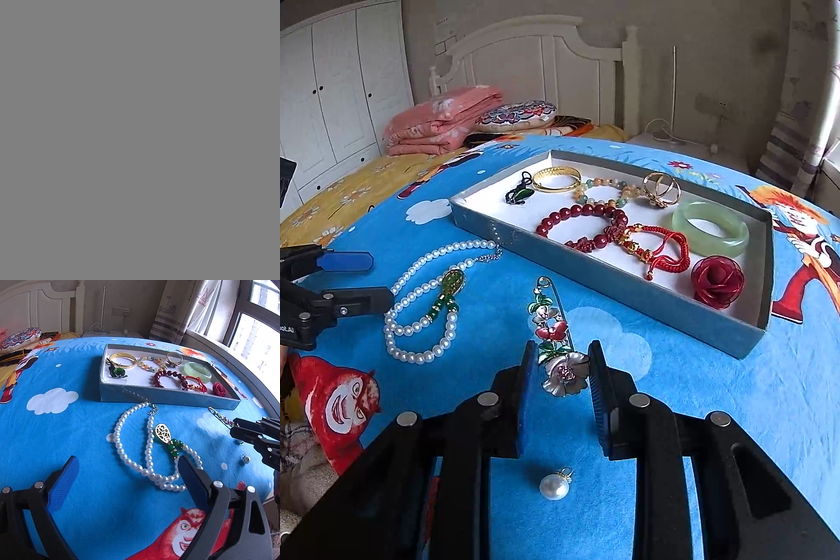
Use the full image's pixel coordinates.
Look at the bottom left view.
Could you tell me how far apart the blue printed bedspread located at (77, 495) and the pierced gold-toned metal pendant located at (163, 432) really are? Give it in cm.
12.2 centimetres
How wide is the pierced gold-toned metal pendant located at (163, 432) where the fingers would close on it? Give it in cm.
2.6 centimetres
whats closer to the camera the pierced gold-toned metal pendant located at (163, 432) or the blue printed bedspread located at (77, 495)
the blue printed bedspread
